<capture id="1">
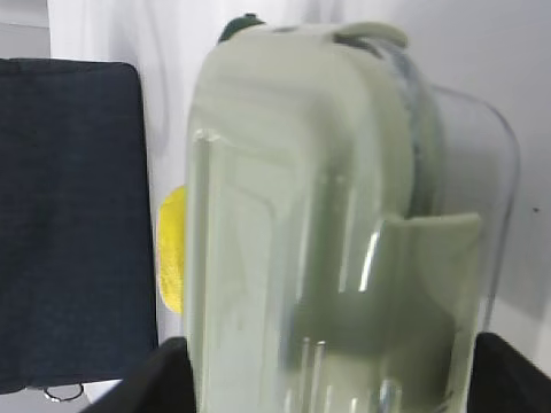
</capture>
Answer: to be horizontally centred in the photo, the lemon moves right.
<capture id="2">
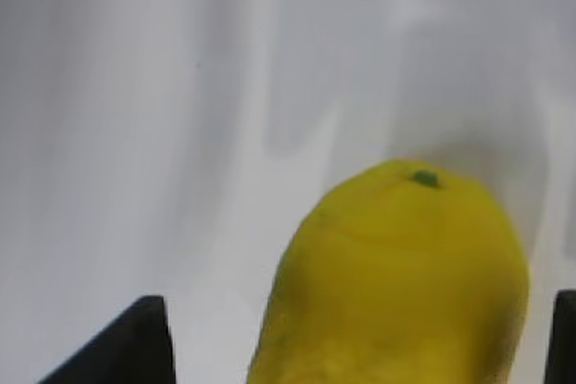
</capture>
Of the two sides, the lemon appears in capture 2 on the right.
